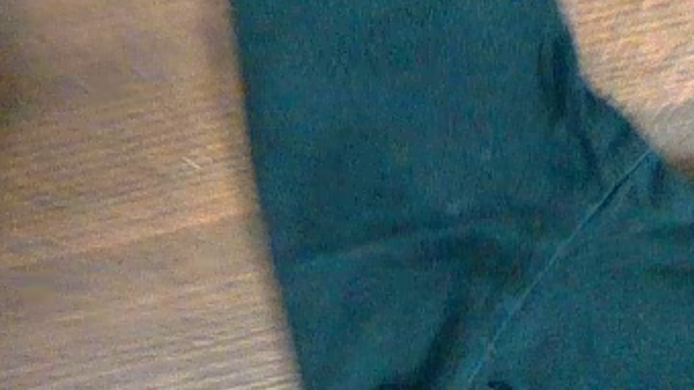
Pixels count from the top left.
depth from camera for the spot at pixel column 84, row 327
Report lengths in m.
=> Approximately 0.18 m.
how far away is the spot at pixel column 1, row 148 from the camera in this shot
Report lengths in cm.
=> 18 cm.
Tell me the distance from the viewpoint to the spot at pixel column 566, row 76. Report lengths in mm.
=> I'd estimate 153 mm.
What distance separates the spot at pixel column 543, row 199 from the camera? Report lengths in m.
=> 0.16 m from the camera.
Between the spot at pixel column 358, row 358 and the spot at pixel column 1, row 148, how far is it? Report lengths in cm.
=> approx 10 cm
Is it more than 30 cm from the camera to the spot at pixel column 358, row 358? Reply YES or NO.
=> NO
